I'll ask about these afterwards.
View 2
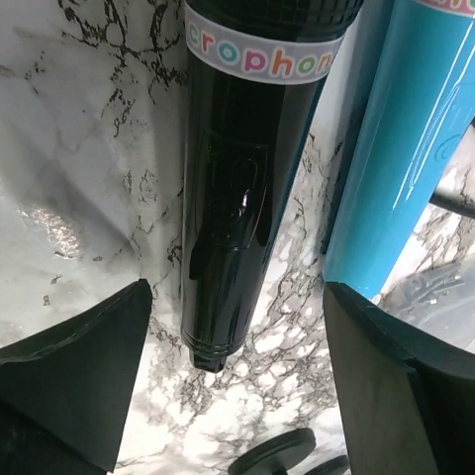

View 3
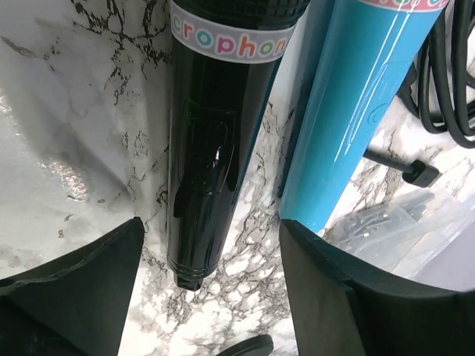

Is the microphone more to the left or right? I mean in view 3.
right
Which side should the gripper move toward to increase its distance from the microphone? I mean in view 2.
left
